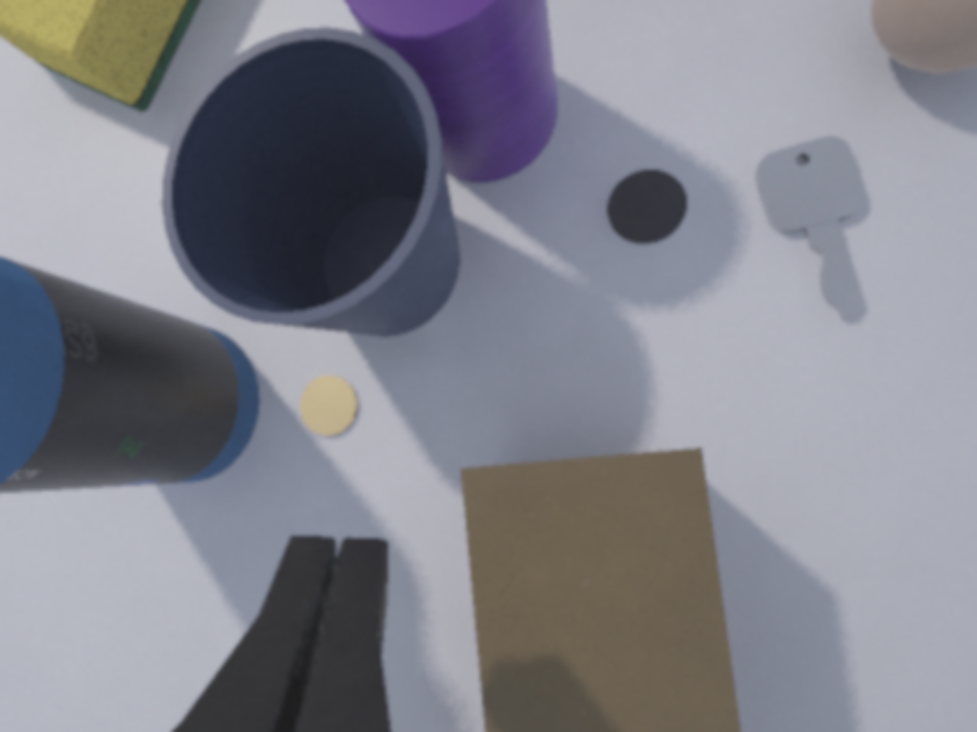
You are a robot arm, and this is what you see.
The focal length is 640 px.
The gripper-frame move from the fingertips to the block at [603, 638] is 5.6cm to the right, 2.8cm down and 1.9cm forward.
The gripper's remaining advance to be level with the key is 10.0cm.
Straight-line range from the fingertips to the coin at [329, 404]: 11.8cm.
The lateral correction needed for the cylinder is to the right.
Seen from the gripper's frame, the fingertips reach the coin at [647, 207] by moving 8.6cm to the right, 6.2cm up and 11.5cm forward.
